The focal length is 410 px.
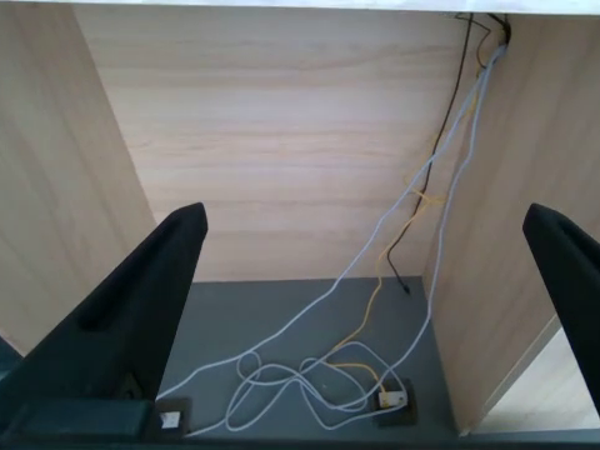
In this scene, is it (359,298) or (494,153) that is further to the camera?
(359,298)

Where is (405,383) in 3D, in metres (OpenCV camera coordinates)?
(0.268, 0.406, 1.066)

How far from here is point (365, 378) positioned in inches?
42.24

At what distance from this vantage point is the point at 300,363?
43.49 inches

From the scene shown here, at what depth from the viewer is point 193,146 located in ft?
3.121

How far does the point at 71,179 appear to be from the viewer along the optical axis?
0.758 metres

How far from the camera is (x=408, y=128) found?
91.3 centimetres

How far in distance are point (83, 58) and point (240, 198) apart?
0.417m

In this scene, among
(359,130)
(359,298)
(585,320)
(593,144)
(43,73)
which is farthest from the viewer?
(359,298)

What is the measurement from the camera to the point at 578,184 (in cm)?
54.8

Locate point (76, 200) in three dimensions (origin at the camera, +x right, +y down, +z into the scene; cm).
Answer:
(-37.6, -3.9, 76.9)

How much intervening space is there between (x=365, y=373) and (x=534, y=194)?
638 millimetres

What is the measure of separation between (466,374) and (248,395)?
526 mm

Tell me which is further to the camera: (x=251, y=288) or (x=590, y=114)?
(x=251, y=288)

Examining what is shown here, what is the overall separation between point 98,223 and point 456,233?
0.754 metres

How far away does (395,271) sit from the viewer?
1.241 metres

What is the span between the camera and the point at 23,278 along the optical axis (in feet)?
2.113

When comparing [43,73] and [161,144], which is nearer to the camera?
[43,73]

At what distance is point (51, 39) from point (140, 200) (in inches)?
15.01

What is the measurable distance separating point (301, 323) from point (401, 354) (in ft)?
0.920

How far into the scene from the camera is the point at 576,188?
1.808ft

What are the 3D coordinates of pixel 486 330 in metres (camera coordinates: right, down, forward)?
(0.373, 0.214, 0.828)

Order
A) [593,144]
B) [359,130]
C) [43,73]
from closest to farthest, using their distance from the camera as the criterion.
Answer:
1. [593,144]
2. [43,73]
3. [359,130]
